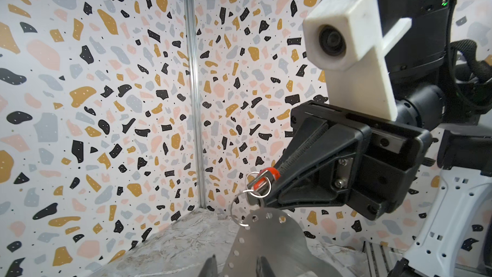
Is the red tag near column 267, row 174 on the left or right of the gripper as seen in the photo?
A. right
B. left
A. right
